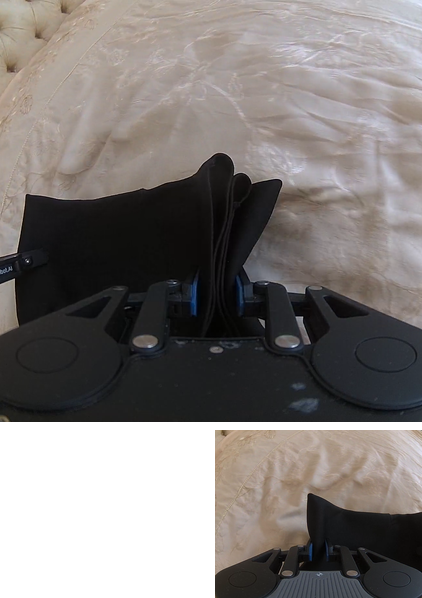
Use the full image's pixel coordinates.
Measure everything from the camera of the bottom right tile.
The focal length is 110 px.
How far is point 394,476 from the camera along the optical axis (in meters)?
0.26

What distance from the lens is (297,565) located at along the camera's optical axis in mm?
70

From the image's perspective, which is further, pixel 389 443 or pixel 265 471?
pixel 389 443

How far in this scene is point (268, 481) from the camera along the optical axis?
243 mm

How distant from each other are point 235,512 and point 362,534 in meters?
0.28

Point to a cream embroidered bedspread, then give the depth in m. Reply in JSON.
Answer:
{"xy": [305, 461], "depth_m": 0.273}

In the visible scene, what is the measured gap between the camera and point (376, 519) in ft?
0.60

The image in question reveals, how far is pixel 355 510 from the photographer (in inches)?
9.22

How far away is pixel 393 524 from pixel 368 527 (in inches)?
2.43

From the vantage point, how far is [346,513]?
0.608 feet

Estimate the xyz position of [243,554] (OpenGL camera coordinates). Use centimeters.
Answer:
(-16.3, -8.7, -18.5)

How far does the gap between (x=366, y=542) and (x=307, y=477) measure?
0.20 m

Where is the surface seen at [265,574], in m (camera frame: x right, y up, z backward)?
(-0.033, -0.038, -0.054)

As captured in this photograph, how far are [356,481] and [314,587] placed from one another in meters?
0.26

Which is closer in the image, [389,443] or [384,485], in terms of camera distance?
[384,485]

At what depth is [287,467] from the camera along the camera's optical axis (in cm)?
26.1

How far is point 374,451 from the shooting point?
304 millimetres

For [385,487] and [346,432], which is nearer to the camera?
[385,487]

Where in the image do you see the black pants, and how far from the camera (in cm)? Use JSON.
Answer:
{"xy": [364, 526], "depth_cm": 18.2}
